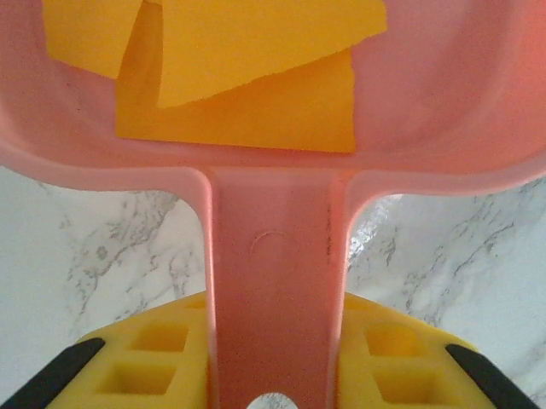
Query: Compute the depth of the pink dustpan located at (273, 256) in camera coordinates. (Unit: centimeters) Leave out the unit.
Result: 6.3
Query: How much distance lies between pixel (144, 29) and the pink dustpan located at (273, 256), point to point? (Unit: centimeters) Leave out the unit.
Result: 6.6
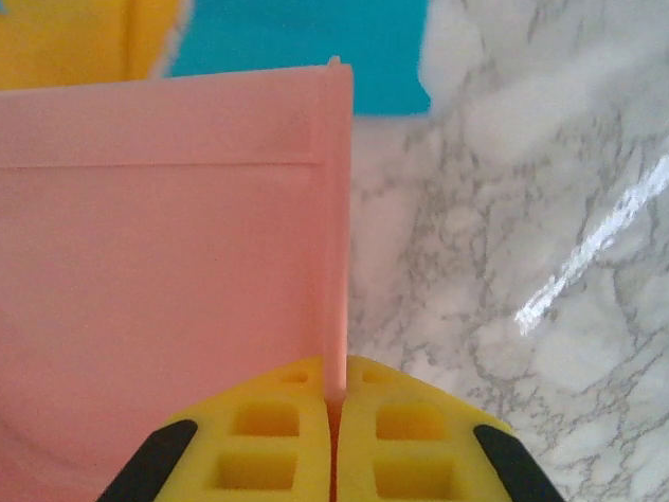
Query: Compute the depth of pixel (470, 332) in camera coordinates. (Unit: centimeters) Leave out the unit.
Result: 13.1
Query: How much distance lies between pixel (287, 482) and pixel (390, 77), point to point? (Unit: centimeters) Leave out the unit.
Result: 9.8
